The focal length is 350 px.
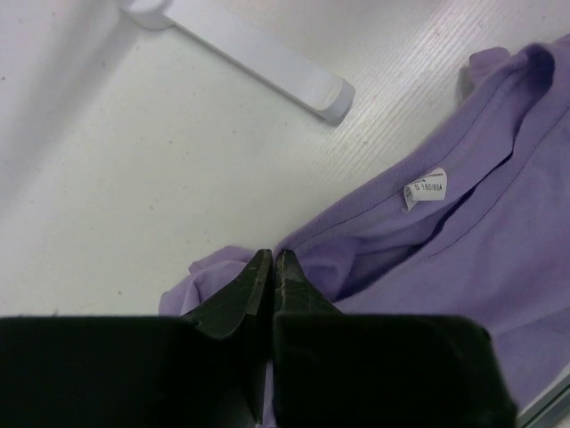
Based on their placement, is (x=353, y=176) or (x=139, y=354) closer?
(x=139, y=354)

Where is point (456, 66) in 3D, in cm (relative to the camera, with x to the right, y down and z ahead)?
(12.6, -11.3, 25.6)

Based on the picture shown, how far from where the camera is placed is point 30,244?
32.6cm

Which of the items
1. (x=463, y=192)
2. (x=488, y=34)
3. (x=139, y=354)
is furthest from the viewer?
(x=488, y=34)

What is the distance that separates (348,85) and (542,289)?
189 millimetres

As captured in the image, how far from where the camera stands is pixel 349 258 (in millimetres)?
227

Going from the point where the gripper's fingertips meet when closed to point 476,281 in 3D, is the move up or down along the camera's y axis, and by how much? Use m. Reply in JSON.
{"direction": "down", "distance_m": 0.026}

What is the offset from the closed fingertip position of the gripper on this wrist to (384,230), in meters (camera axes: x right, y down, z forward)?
(0.065, -0.009, 0.064)

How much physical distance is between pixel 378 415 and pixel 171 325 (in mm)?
25

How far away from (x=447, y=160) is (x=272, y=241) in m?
0.147

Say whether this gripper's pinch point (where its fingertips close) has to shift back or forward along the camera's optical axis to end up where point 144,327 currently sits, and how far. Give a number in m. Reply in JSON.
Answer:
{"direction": "back", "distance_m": 0.111}

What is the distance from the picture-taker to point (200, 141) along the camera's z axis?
291 millimetres

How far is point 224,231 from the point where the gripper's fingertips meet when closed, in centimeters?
15.5

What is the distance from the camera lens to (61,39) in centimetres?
29.9

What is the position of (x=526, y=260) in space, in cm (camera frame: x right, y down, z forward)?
(16.0, 2.8, 23.0)

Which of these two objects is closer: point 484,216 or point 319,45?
point 484,216

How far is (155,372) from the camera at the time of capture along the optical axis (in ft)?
0.132

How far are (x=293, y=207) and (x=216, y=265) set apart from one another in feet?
0.252

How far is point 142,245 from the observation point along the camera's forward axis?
310 mm

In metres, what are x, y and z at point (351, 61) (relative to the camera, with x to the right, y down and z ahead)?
(0.049, -0.121, 0.267)

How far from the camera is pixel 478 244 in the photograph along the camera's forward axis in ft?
0.772

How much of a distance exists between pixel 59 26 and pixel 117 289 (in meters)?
0.236

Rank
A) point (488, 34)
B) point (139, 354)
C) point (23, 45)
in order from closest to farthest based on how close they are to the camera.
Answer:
point (139, 354) → point (488, 34) → point (23, 45)

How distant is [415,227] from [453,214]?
2.7 centimetres

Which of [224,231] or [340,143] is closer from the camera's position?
[340,143]

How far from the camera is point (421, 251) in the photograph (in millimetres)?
236

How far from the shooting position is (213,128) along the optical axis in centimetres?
28.9
